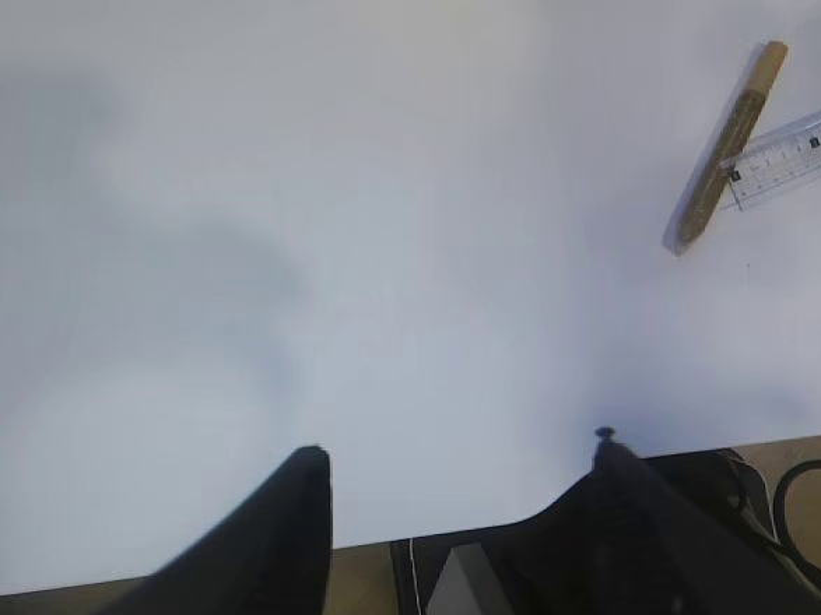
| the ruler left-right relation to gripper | Right. |
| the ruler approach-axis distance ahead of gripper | 299 mm. |
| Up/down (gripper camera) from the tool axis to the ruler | Up. |
